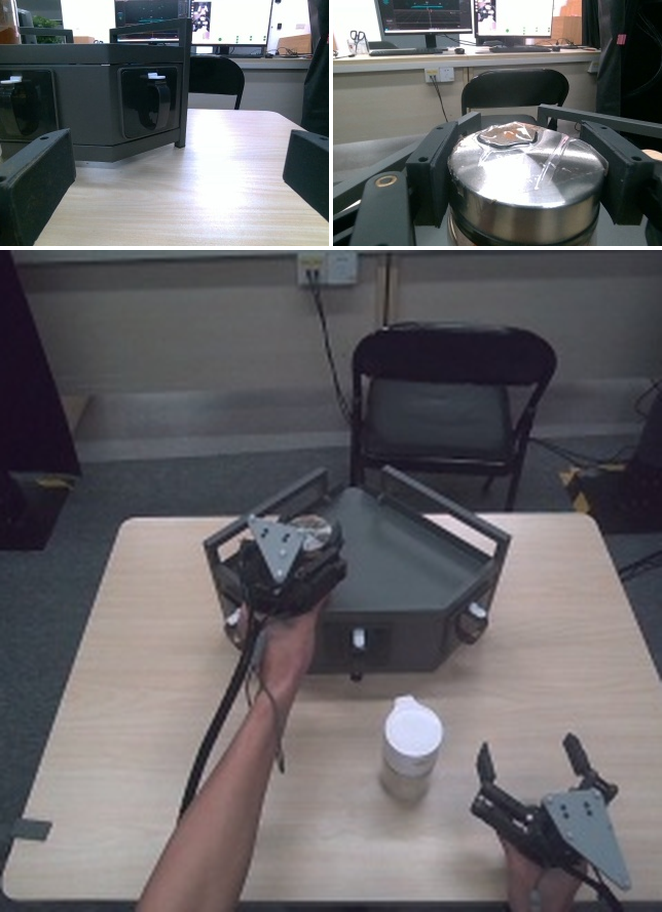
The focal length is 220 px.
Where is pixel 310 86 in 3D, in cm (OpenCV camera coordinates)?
(81.8, -20.5, 127.7)

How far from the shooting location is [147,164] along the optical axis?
0.246 meters

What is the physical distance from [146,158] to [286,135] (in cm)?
23.2

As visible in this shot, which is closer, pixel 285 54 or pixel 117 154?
pixel 117 154

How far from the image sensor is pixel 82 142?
21.7cm

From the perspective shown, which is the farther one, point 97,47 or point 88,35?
point 88,35

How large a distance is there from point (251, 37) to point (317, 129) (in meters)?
0.867

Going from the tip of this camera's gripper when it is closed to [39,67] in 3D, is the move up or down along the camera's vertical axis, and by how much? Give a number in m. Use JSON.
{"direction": "up", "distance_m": 0.059}

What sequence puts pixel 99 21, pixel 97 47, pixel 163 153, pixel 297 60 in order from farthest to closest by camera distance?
pixel 99 21, pixel 297 60, pixel 163 153, pixel 97 47

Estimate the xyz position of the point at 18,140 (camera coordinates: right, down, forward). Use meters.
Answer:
(-0.148, 0.018, 0.222)

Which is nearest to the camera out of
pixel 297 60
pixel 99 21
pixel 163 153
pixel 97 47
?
pixel 97 47

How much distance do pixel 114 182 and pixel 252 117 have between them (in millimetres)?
344

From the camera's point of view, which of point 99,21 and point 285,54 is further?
point 99,21

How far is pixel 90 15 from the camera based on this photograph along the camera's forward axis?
3.553 meters

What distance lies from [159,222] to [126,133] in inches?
3.58

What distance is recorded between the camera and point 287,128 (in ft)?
1.276

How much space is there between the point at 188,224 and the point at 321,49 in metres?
1.408

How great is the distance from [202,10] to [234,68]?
1.007m

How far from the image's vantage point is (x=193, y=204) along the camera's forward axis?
182 millimetres

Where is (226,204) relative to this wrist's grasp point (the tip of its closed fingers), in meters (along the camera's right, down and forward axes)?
(0.045, 0.060, 0.071)

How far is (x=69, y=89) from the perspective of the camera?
0.675ft

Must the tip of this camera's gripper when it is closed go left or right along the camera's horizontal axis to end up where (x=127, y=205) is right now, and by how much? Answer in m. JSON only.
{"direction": "left", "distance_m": 0.035}

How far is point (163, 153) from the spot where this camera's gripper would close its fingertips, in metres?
0.168

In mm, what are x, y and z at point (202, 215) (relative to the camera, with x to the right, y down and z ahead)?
(29, 70, 169)

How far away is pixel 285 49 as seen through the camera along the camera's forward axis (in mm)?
1848

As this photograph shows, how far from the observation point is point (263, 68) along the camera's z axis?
5.110 feet

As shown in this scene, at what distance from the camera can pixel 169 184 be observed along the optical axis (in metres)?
0.210
